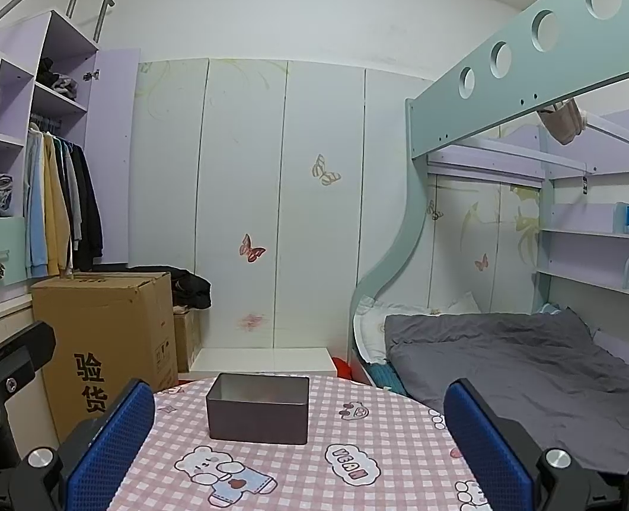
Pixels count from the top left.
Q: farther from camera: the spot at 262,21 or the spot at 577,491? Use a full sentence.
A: Of the spot at 262,21 and the spot at 577,491, the more remote from the camera is the spot at 262,21.
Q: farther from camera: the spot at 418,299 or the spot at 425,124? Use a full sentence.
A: Of the spot at 418,299 and the spot at 425,124, the more remote from the camera is the spot at 418,299.
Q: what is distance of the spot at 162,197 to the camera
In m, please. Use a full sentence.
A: The estimated depth of the spot at 162,197 from the camera is 1.64 metres.
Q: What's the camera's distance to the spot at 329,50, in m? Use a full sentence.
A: Looking through the camera, the spot at 329,50 is about 1.70 metres away.
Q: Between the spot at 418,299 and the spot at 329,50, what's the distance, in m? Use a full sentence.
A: The straight-line distance between the spot at 418,299 and the spot at 329,50 is 1.37 metres.
